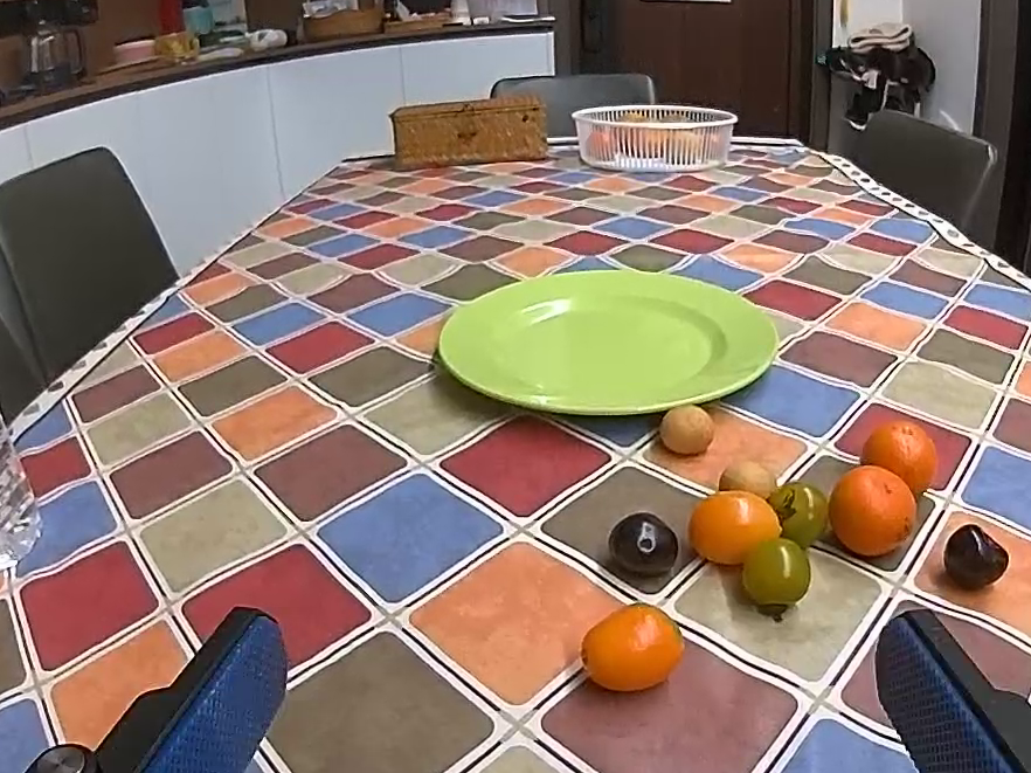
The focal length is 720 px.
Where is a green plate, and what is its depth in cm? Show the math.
Pixel: (592, 340)
Endpoints: (438, 350), (776, 336)
Size in the image = √((776 - 438)² + (350 - 336)²) = 338 px
Real size ≈ 21.8 cm
Distance from the camera = focal length × real size / size in the image = 720 × 21.8 / 338 = 46.4 cm
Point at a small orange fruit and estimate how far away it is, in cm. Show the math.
Pixel: (631, 651)
Endpoints: (587, 672), (677, 627)
Size in the image = √((677 - 587)² + (672 - 627)²) = 101 px
Real size ≈ 3.5 cm
Distance from the camera = focal length × real size / size in the image = 720 × 3.5 / 101 = 25.0 cm
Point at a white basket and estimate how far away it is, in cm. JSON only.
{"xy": [650, 140], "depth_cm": 101.9}
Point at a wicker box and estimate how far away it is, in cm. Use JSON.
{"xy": [449, 130], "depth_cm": 109.7}
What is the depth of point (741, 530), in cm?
28.7
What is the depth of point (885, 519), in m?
0.285
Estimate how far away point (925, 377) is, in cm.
44.6
